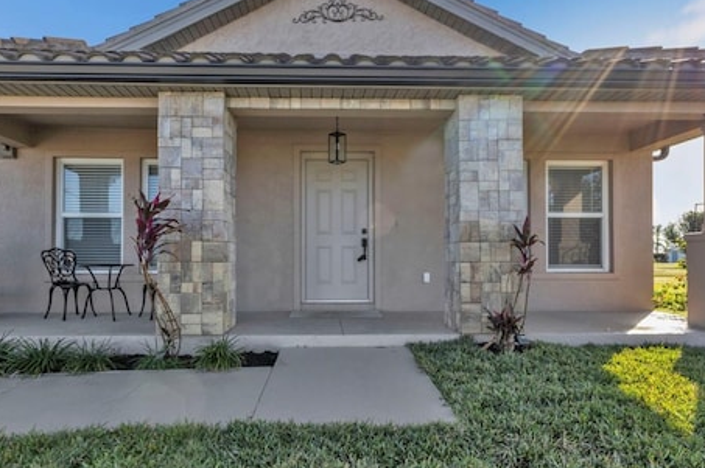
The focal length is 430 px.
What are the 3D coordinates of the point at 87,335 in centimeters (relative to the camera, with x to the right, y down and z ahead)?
(-313, 120, 496)

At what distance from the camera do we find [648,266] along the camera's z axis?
7361 millimetres

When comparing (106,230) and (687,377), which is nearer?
(687,377)

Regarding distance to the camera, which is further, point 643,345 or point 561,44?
point 561,44

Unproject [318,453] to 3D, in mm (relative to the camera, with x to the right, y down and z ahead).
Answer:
(-205, 1301, 2491)

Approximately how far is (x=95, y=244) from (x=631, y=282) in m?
8.80

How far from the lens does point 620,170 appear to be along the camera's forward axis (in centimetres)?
739

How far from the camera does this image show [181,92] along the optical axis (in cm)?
490

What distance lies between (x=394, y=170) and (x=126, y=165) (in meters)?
4.28

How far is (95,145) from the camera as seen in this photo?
267 inches

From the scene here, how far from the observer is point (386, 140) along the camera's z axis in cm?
707

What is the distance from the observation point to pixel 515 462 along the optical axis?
97.2 inches

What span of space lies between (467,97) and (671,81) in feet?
6.65

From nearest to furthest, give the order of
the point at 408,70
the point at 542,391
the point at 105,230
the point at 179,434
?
the point at 179,434
the point at 542,391
the point at 408,70
the point at 105,230

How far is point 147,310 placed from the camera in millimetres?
6711

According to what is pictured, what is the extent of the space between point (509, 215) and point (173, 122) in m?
3.99

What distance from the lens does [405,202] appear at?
7075 mm

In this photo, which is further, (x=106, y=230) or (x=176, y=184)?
(x=106, y=230)

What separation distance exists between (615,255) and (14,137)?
31.2 ft

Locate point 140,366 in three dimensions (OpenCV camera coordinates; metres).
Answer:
(-2.20, 1.37, 4.35)

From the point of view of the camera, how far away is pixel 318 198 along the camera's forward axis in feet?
23.2

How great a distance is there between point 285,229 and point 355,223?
1.14 meters

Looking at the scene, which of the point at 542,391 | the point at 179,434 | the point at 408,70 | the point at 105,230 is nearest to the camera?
the point at 179,434
